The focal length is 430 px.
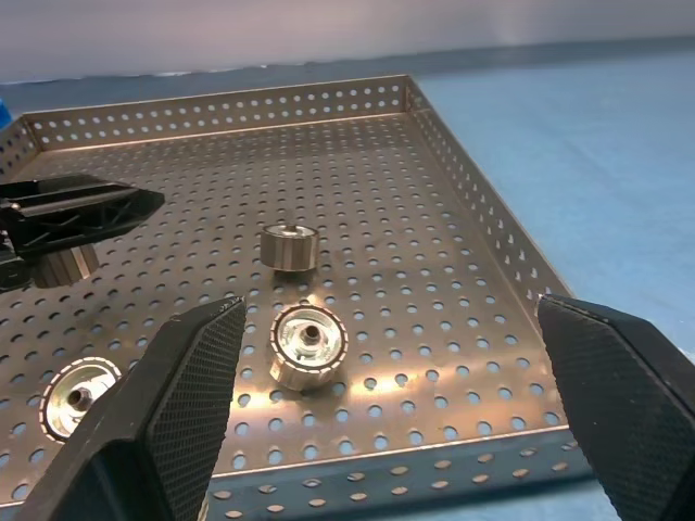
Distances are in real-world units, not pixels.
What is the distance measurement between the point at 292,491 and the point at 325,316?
0.078m

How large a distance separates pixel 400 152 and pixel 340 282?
183mm

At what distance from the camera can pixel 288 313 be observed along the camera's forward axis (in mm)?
200

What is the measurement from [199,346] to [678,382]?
0.077 meters

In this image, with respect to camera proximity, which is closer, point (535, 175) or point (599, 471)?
point (599, 471)

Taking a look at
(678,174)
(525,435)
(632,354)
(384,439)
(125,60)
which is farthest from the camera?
(125,60)

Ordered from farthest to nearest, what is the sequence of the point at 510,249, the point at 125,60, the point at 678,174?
the point at 125,60, the point at 678,174, the point at 510,249

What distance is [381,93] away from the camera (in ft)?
1.469

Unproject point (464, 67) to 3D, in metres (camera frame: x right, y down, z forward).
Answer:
(0.167, -0.259, 0.570)

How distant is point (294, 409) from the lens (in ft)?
0.637

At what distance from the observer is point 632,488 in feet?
0.229

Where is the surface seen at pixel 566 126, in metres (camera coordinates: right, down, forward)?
(0.223, -0.132, 0.418)

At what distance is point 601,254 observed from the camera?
0.881 feet

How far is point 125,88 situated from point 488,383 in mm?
595

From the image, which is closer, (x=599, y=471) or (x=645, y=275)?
(x=599, y=471)

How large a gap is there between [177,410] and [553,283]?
0.184m

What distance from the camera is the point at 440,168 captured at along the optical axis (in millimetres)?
359

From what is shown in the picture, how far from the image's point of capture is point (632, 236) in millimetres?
280

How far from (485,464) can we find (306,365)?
0.266ft

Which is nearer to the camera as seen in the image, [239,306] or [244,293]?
[239,306]

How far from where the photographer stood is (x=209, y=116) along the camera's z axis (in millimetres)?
438

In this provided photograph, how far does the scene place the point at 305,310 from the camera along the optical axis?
0.668 feet

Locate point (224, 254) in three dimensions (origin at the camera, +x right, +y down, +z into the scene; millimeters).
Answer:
(-77, -4, 286)
